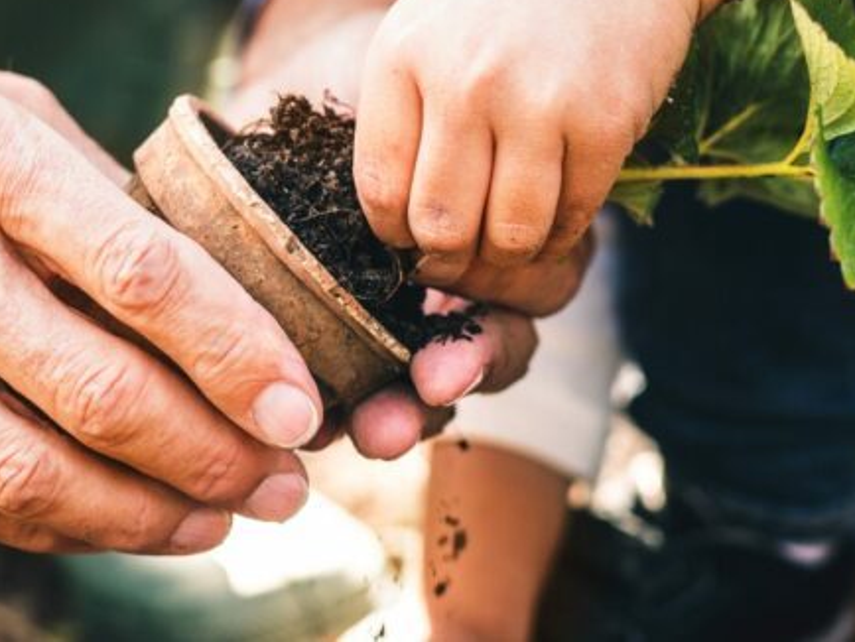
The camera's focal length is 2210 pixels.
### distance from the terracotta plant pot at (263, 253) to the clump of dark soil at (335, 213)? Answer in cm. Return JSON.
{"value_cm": 2.5}

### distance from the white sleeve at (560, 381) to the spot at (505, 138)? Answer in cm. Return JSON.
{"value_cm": 21.1}

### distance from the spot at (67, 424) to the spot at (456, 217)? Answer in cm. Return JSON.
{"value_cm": 10.8}

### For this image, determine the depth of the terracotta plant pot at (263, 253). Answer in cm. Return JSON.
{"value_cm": 53.9}

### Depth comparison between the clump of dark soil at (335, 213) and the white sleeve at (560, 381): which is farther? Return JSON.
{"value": "white sleeve"}

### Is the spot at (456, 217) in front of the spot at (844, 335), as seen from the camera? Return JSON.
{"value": true}

